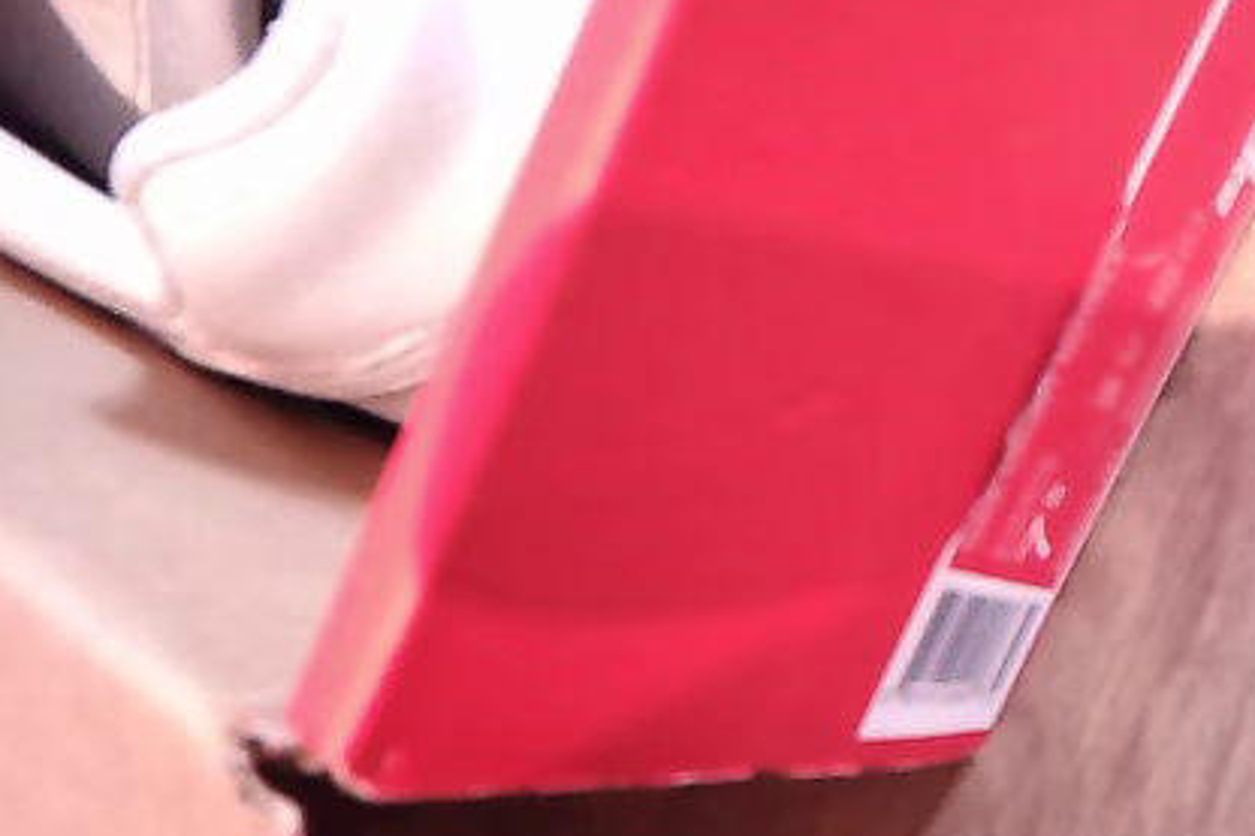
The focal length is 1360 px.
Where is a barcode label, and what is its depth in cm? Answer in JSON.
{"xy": [969, 629], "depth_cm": 14.1}
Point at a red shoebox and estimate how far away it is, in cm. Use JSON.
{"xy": [903, 161], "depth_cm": 9.0}
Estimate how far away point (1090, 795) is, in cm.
17.1
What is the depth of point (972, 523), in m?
0.13
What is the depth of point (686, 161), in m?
0.07
